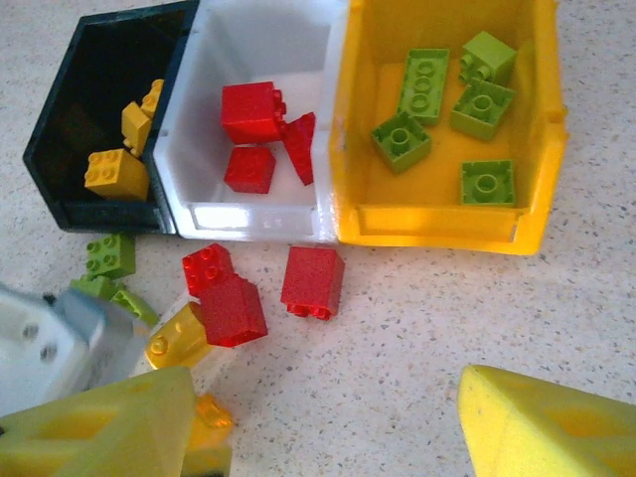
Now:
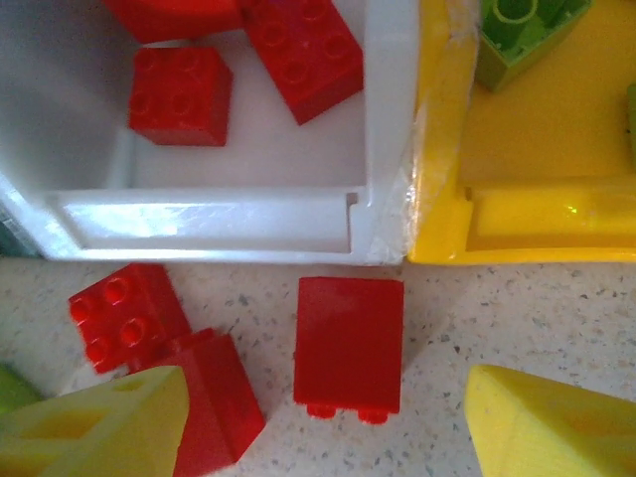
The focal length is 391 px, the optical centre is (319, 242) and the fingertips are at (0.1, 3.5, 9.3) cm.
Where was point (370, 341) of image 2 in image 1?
[317, 275]
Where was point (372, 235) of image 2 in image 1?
[320, 225]
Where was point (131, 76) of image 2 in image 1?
[229, 158]
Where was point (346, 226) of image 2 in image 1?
[310, 222]
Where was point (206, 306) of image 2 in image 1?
[246, 272]
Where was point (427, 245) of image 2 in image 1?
[343, 231]
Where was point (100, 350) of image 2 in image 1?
[194, 281]
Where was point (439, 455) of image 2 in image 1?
[355, 353]
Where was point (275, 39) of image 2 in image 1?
[295, 146]
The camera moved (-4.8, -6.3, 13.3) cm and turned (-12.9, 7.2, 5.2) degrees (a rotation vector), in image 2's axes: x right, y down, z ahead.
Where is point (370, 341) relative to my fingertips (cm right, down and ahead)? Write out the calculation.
In image 1: (317, 275)
Lens distortion: small
Without the rotation = (317, 275) rotated by (12.9, -7.2, -5.2) degrees = (266, 189)
Parallax in y = 189 - 341 = -152 px
Pixels from centre = 189 - 242 = -53 px
Depth = (focal length * move down - pixels from centre * move ahead) / parallax = (391 * (-6.3) - (-53) * 13.3) / (-152) = (-2463.3 - (-704.9)) / (-152) = -1758.4 / (-152) = 11.6 cm
Right of the camera = (x - centre x) * depth / focal length = (370 - 319) * 11.6 / 391 = 1.5 cm
Down from the camera = (y - centre y) * depth / focal length = (341 - 242) * 11.6 / 391 = 2.9 cm
From the fingertips = (right, down, depth) - fingertips = (1.5, 2.9, 11.6) - (0.1, 3.5, 9.3) = (1.4, -0.6, 2.3) cm
Would the fingertips close on that exact spot? no
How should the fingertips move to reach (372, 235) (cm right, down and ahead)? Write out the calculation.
In image 1: (320, 225)
Lens distortion: small
Without the rotation = (320, 225) rotated by (12.9, -7.2, -5.2) degrees = (264, 136)
Parallax in x = 264 - 372 = -108 px
Pixels from centre = 264 - 319 = -55 px
Depth = (focal length * move right - pixels from centre * move ahead) / parallax = (391 * (-4.8) - (-55) * 13.3) / (-108) = (-1876.8 - (-731.5)) / (-108) = -1145.3 / (-108) = 10.6 cm
Right of the camera = (x - centre x) * depth / focal length = (372 - 319) * 10.6 / 391 = 1.4 cm
Down from the camera = (y - centre y) * depth / focal length = (235 - 242) * 10.6 / 391 = -0.2 cm
From the fingertips = (right, down, depth) - fingertips = (1.4, -0.2, 10.6) - (0.1, 3.5, 9.3) = (1.3, -3.7, 1.3) cm
Would the fingertips close on that exact spot? no
